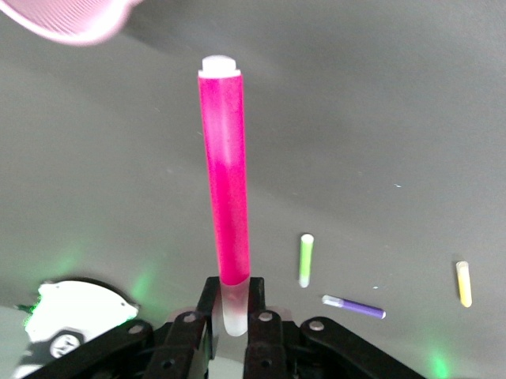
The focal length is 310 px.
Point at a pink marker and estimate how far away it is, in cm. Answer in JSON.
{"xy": [220, 80], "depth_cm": 9.1}
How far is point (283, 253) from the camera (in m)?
0.479
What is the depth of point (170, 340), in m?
0.102
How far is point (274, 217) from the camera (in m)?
0.423
